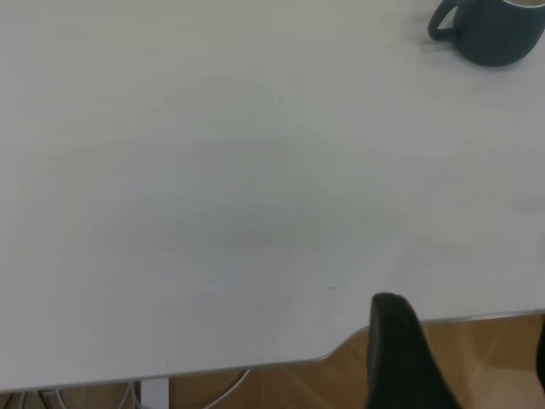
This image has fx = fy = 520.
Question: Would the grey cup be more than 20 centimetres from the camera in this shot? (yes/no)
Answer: yes

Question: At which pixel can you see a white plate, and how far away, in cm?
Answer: not in this picture

